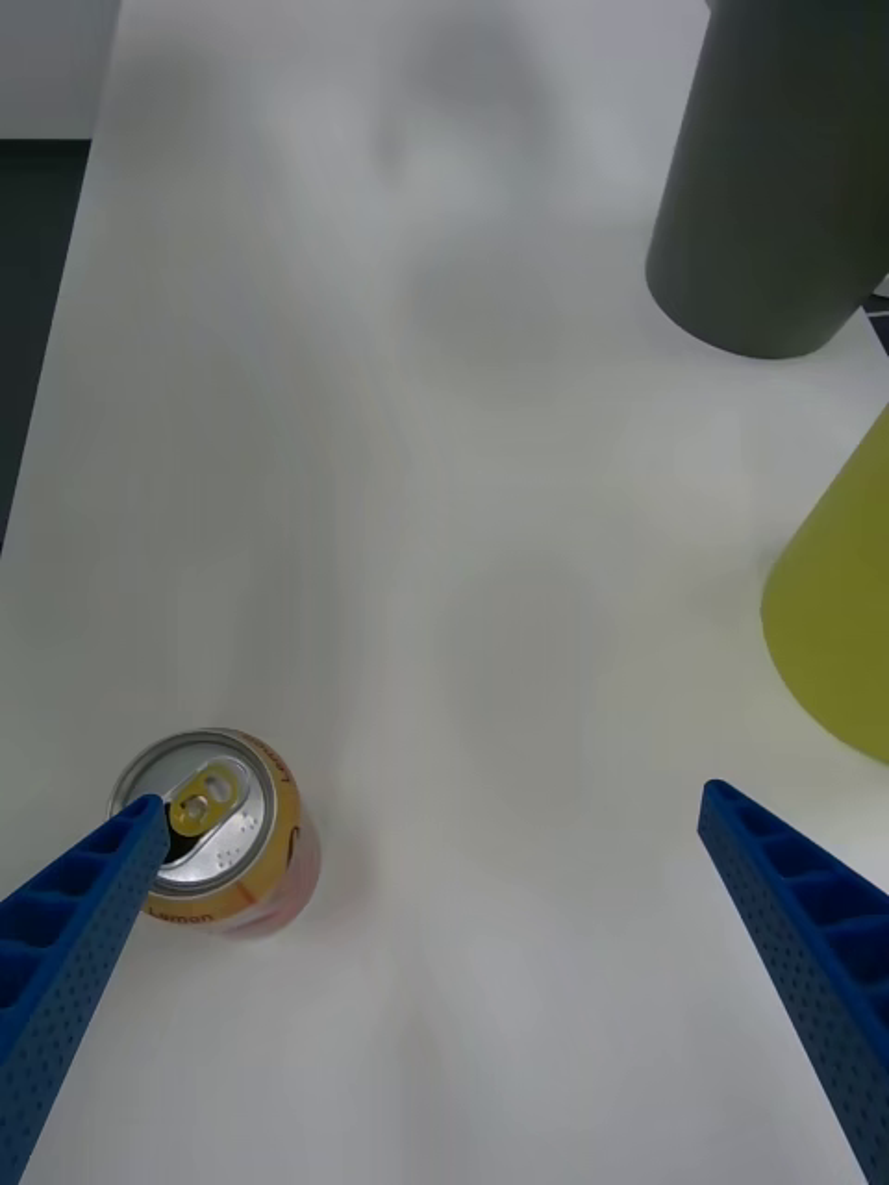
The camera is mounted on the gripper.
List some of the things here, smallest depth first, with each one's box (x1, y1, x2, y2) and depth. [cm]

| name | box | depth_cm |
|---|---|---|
| yellow cylindrical container | [109, 728, 320, 937] | 23.2 |
| yellow cylindrical container | [761, 409, 889, 761] | 36.4 |
| dark gray cylindrical container | [646, 0, 889, 359] | 45.0 |

